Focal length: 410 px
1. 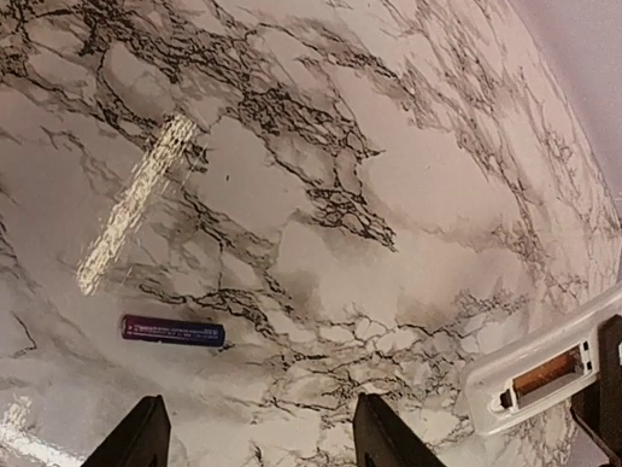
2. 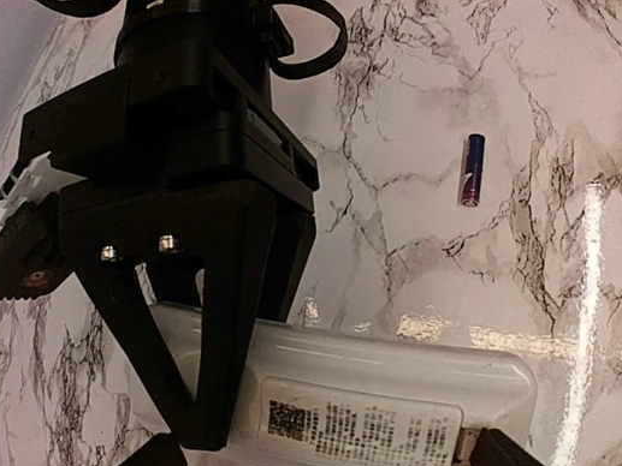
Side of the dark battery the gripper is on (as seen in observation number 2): left
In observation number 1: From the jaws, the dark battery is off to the left as seen in the photo.
